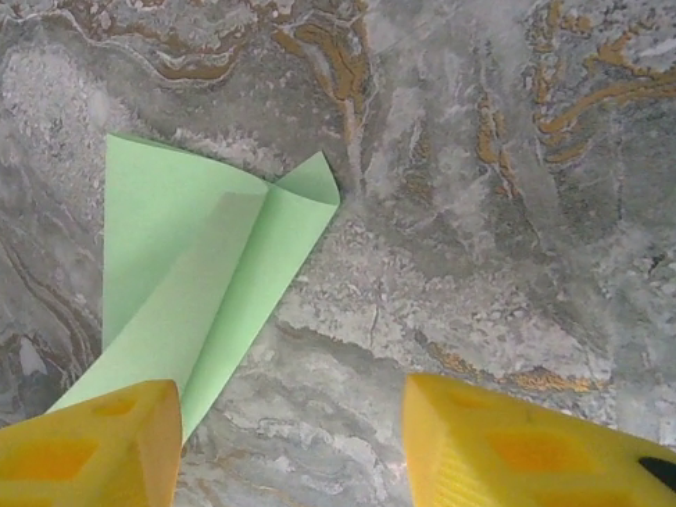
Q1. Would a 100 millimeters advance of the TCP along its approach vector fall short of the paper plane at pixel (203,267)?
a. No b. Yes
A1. a

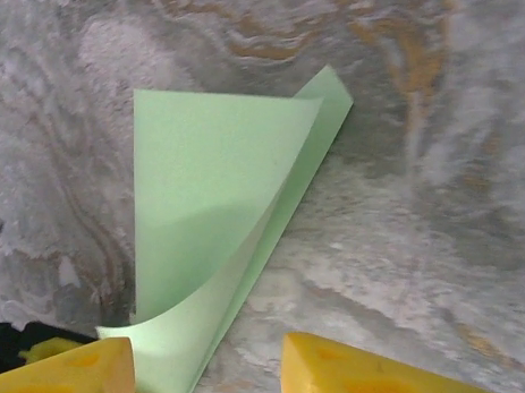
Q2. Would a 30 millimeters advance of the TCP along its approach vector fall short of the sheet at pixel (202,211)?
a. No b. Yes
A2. b

